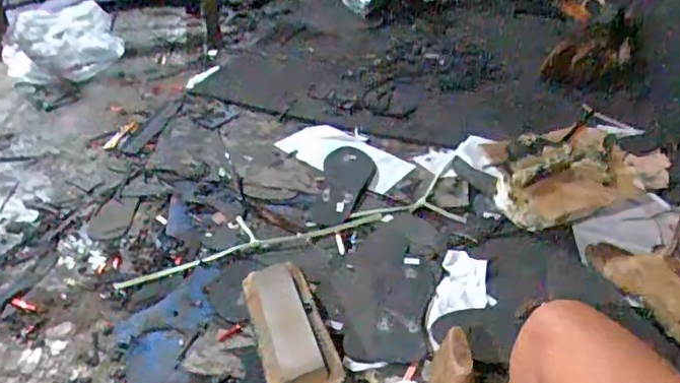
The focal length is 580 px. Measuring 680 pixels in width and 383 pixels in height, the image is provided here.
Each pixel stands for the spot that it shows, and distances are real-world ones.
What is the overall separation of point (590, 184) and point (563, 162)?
0.071 meters

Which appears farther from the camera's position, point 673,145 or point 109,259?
point 673,145

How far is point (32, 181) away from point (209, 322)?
1.778 feet

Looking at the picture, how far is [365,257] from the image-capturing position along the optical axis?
929 millimetres

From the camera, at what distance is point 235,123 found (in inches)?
51.48

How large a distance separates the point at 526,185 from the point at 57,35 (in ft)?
4.599

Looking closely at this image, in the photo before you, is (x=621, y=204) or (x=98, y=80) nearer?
(x=621, y=204)

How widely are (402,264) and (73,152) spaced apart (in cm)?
74.0

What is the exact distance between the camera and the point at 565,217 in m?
1.001

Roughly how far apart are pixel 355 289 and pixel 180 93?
0.794 m

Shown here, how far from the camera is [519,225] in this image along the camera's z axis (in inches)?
39.65

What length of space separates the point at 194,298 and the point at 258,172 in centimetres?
35.5

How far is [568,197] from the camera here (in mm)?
1005

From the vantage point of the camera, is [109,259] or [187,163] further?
[187,163]

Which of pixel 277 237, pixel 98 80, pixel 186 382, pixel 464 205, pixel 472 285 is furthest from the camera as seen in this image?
pixel 98 80

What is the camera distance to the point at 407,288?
0.874 metres

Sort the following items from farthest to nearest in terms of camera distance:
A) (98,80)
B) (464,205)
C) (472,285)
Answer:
(98,80), (464,205), (472,285)

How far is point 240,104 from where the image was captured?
137.1 cm

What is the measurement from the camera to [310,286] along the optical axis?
0.847 metres

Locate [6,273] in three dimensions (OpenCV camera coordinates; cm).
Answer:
(-52.4, 12.9, 91.1)

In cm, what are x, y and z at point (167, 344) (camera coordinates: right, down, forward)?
(-23.1, 20.6, 77.9)

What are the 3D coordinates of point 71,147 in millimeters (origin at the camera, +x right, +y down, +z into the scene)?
(-566, -92, 1218)

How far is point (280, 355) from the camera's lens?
67.5cm
